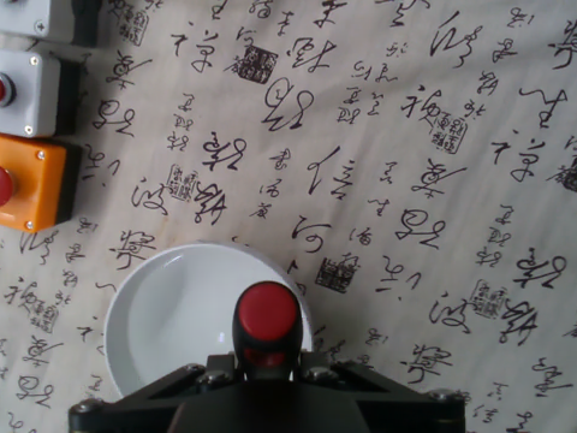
Let me know the depth of the spot at pixel (146, 295). -> 0.494m
Let me know the depth of the spot at pixel (486, 390). -> 0.518m
Let me know the depth of the spot at pixel (25, 153). -> 0.470m
Let me know the depth of the spot at pixel (545, 291). -> 0.496m
